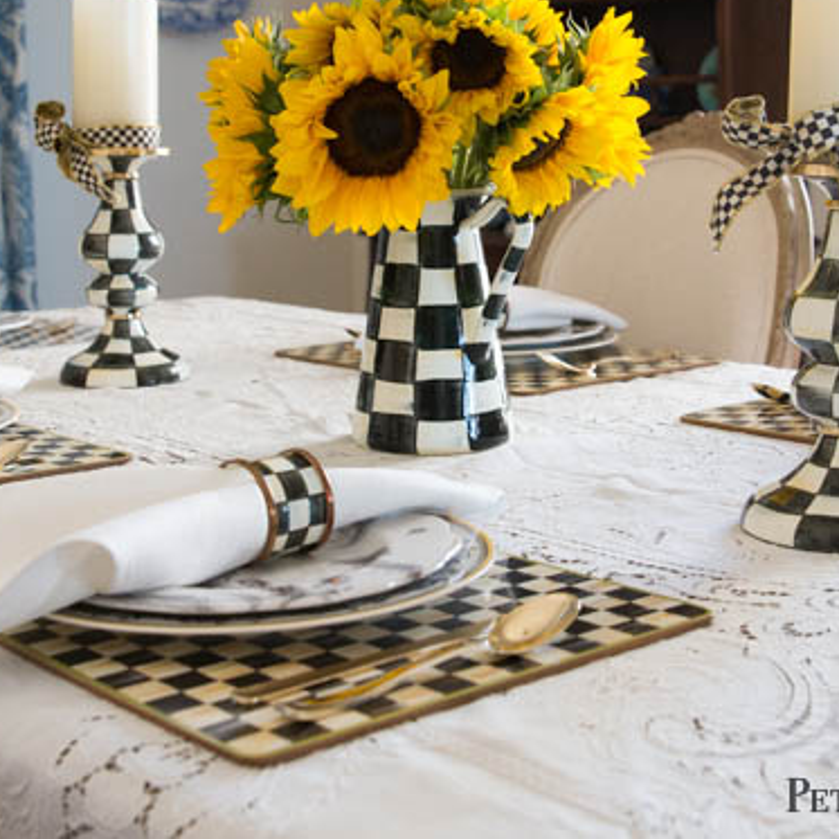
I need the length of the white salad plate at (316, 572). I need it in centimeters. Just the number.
22

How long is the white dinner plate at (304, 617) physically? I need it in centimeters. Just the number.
25

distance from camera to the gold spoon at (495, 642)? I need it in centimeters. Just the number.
127

